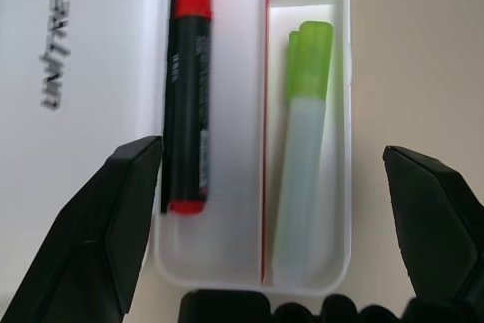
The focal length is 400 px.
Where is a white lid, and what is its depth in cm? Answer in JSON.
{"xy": [10, 158], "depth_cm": 13.5}
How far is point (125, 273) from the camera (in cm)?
8.9
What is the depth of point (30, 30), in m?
0.14
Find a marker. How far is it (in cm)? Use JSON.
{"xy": [190, 61], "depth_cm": 18.2}
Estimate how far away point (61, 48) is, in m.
0.15
